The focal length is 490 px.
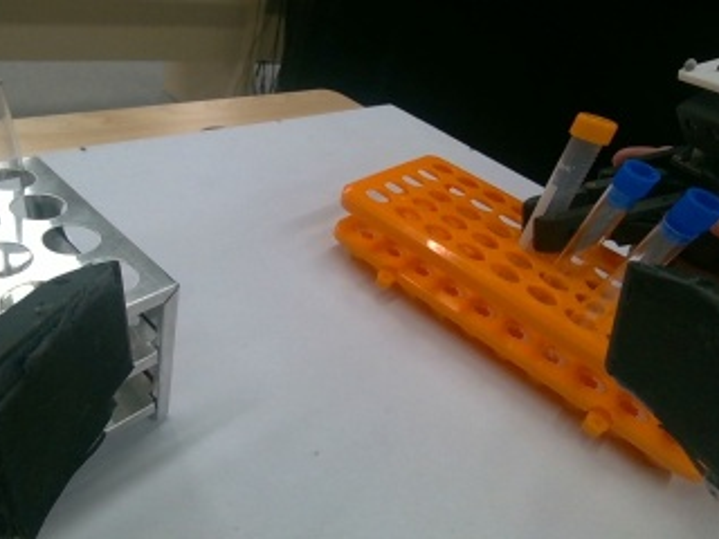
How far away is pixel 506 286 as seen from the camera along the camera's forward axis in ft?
0.885

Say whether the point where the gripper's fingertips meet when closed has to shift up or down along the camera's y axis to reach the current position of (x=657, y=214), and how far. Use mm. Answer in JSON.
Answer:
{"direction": "up", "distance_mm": 33}

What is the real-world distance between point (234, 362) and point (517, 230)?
20.4 centimetres

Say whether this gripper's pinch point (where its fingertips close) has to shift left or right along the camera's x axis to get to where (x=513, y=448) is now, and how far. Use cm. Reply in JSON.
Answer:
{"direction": "right", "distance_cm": 7.6}

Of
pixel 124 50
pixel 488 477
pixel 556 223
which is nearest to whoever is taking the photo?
pixel 488 477

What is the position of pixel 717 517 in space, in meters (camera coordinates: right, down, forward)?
(0.174, 0.121, 0.253)

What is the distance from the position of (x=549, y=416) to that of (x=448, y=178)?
0.179 metres

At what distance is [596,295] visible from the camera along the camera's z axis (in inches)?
10.81

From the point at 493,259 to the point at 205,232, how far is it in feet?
0.588

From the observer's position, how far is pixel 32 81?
1903mm

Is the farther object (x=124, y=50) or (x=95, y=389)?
(x=124, y=50)

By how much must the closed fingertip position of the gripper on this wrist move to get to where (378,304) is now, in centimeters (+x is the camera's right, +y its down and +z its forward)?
(1.1, 2.0, 19.3)

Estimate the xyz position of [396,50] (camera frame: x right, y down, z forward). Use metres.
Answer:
(0.099, -0.600, 1.347)

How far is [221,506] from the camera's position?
18.1cm

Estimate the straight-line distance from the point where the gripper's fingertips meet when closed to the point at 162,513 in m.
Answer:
0.128

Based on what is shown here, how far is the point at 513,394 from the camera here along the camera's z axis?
278mm

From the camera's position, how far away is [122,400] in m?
0.184

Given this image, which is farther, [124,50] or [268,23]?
[268,23]

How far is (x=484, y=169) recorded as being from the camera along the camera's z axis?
53.3 centimetres

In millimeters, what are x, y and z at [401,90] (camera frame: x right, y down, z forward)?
(113, -499, 1375)

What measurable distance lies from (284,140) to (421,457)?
0.325m

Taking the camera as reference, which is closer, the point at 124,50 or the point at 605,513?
the point at 605,513

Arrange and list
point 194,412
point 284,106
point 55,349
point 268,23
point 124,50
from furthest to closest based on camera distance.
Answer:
1. point 268,23
2. point 124,50
3. point 284,106
4. point 194,412
5. point 55,349

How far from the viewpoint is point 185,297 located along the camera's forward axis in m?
0.260

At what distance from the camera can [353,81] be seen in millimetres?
1464

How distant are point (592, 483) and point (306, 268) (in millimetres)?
192

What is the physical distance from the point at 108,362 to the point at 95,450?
0.436 feet
